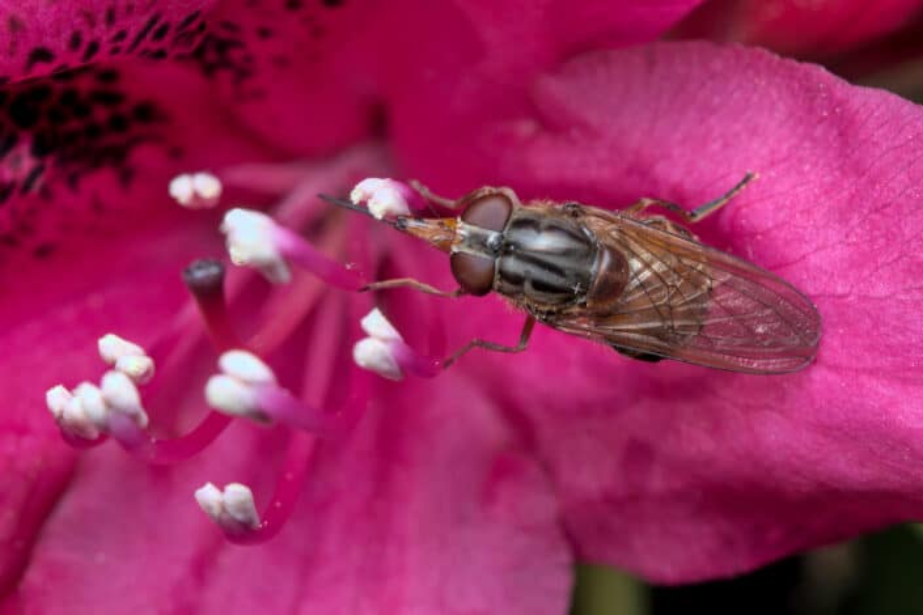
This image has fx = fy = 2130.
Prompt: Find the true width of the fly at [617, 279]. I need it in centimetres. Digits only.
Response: 0.3

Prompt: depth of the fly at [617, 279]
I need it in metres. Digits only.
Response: 0.050

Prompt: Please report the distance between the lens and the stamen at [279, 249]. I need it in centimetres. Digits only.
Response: 4.9

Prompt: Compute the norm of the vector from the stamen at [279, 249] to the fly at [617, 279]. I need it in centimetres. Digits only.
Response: 0.8

